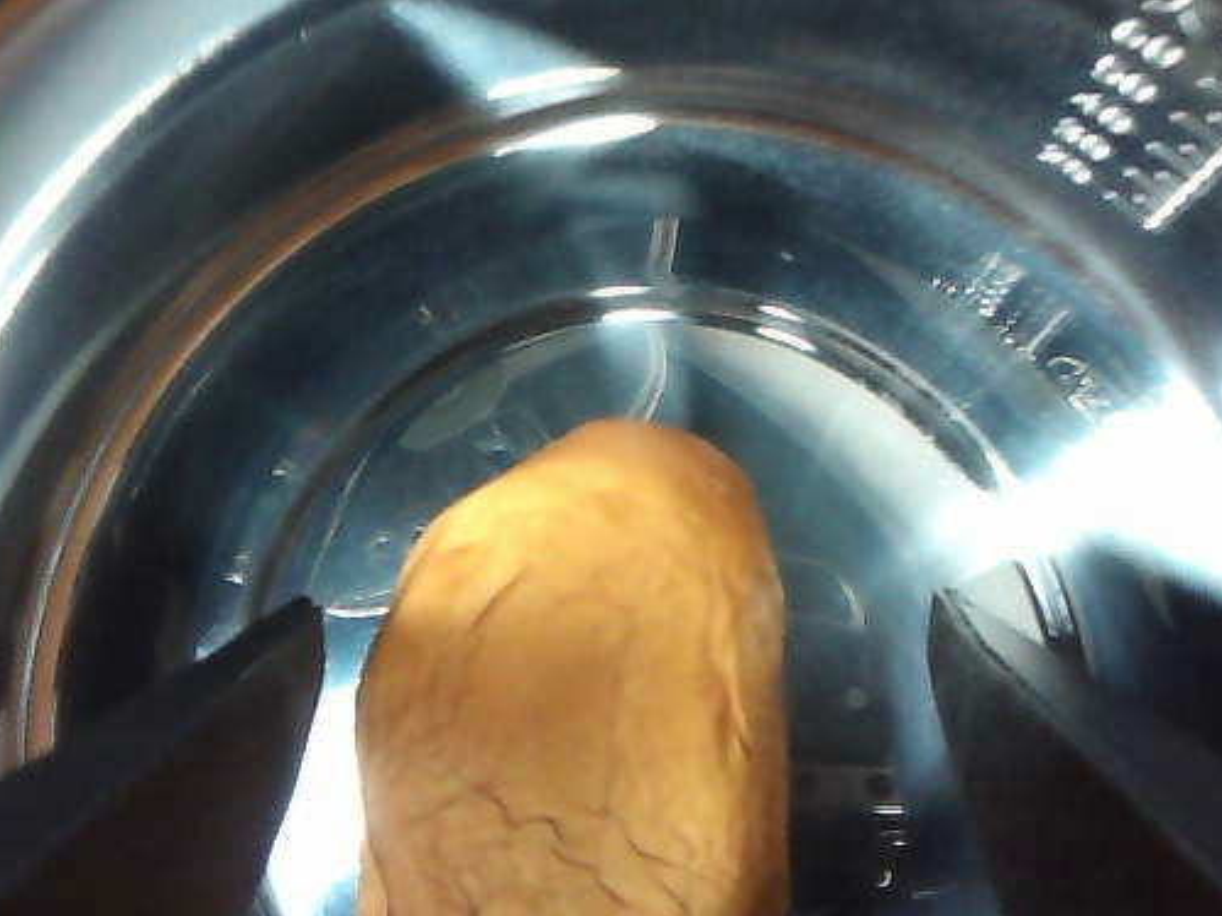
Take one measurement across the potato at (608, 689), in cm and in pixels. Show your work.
Physical size ≈ 4.5 cm
Edges: (361, 689), (779, 689)
Size in pixels = 779 − 361 = 418 px
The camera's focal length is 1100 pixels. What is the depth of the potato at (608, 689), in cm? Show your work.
Depth = focal length × physical size / size in pixels = 1100 × 4.5 / 418 = 11.8 cm
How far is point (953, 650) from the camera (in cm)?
11.8
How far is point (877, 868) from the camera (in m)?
0.173
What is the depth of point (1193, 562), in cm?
14.4
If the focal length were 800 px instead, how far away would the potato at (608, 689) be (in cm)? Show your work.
Depth = focal length × physical size / size in pixels = 800 × 4.5 / 418 = 8.6 cm
